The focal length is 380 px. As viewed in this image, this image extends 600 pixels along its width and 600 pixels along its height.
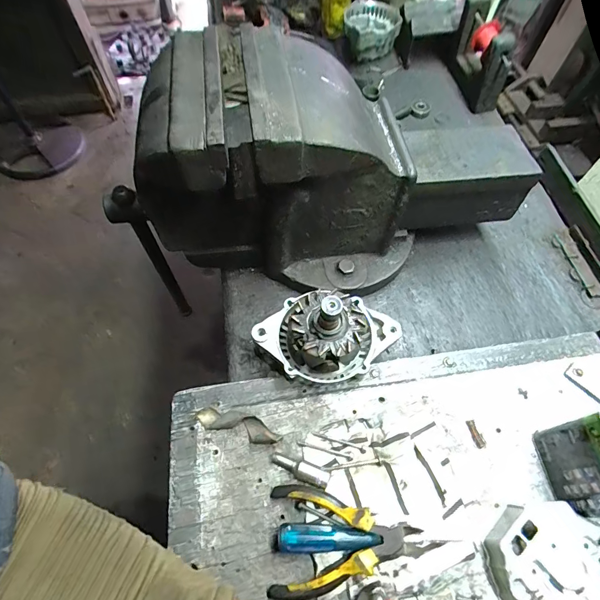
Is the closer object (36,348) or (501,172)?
(501,172)

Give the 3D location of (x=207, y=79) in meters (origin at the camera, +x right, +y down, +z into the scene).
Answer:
(-0.091, -0.217, 0.370)

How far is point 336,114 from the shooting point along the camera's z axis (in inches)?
15.29

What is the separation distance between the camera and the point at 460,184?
48.9 centimetres

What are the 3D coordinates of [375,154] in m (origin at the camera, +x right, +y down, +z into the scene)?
(0.080, -0.153, 0.395)

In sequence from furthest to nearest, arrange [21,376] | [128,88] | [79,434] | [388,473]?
[128,88] → [21,376] → [79,434] → [388,473]

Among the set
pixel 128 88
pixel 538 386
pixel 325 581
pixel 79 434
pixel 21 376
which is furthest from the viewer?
pixel 128 88

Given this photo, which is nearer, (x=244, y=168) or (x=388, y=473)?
(x=388, y=473)

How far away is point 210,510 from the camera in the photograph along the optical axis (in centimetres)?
40.8

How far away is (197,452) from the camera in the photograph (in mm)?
436

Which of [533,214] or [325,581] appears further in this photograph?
[533,214]

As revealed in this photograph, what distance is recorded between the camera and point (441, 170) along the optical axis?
49.1 cm

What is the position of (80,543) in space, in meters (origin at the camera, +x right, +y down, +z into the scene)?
(-0.157, 0.175, 0.270)

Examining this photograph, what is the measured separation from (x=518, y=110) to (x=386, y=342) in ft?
3.08

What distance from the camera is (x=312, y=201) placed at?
44.4cm

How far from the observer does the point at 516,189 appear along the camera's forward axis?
1.718 ft

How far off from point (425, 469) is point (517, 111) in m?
1.04

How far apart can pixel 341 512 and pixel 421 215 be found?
394 millimetres

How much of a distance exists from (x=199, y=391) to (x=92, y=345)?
121.4cm

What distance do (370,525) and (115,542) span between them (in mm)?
227

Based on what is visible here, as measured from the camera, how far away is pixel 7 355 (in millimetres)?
1409

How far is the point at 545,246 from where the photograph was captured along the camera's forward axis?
63.5cm

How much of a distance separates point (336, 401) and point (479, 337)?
0.797 feet
